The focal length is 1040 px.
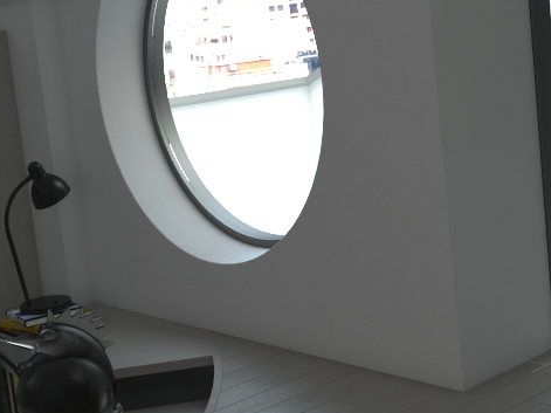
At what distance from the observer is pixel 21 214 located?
16.7 feet

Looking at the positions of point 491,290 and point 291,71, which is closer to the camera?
point 491,290

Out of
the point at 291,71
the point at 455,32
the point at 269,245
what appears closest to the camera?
the point at 455,32

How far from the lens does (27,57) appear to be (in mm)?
4870

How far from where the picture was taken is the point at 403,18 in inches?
129

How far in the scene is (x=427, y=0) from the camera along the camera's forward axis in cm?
319

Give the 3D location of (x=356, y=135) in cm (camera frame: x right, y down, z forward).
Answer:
(27, -24, 353)

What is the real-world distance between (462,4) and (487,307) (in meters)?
1.00

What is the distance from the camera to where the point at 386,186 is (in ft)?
11.4

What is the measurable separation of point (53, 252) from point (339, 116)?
2034 millimetres

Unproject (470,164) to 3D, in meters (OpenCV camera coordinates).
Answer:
(0.63, -0.14, 3.37)

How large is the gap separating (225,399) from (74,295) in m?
1.66

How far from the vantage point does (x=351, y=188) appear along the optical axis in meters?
3.60

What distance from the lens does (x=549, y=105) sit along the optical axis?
3.68 metres

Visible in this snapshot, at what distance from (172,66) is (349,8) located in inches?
1145

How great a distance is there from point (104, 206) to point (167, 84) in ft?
90.7

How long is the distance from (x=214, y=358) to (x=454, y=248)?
1145 mm

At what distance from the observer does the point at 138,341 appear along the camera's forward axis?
435cm

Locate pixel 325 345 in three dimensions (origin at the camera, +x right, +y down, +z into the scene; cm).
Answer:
(19, 51, 386)

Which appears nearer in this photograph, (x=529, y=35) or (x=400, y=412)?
(x=400, y=412)

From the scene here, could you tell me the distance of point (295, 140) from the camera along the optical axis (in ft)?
76.9

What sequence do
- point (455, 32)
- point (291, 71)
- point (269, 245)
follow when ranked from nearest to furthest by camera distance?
point (455, 32), point (269, 245), point (291, 71)
